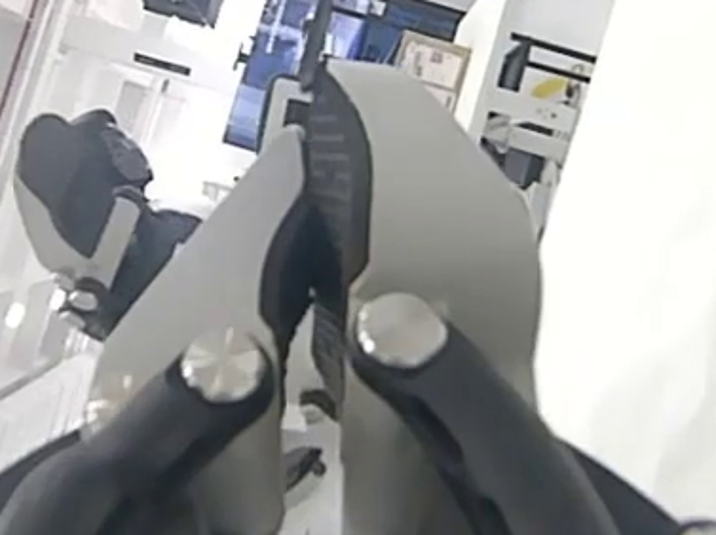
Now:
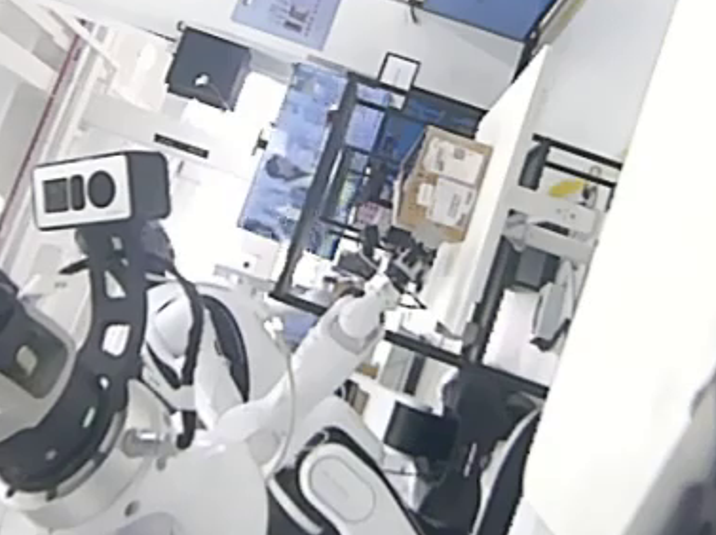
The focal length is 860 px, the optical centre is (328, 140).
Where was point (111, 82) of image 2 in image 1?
[87, 2]
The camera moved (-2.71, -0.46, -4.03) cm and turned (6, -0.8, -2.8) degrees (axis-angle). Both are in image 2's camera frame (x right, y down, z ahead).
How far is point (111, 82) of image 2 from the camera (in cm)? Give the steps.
In image 1: (87, 2)
Lens distortion: small
With the camera's turn undone = (87, 2) rotated by (-6, 0.8, 2.8) degrees = (107, 82)
Disparity in x = 107 - 111 = -4 px, too small to triangulate
Depth ≈ 864.2 cm
